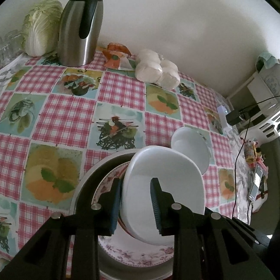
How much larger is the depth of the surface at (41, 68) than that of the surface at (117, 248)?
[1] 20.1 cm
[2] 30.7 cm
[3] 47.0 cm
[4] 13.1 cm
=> 4
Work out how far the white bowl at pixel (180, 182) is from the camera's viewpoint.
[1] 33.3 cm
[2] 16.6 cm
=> 2
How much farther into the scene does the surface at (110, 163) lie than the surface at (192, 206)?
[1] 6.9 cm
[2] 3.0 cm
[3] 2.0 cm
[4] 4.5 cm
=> 4
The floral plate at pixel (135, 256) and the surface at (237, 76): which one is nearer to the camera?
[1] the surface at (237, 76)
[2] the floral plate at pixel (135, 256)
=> 2
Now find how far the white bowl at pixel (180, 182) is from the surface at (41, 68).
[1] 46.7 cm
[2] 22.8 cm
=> 1
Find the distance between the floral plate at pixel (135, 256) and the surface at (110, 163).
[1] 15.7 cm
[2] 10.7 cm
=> 1
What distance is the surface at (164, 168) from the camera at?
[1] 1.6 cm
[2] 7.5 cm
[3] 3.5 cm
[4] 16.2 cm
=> 4
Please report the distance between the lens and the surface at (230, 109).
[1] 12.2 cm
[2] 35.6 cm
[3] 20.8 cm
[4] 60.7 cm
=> 4
